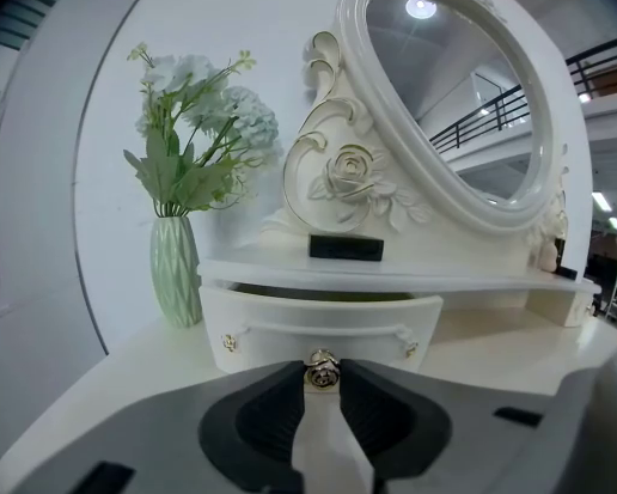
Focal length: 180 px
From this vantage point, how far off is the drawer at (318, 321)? about 10.2 cm
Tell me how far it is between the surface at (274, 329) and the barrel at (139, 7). not visible
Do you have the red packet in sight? no
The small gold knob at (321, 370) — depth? about 9.1 cm
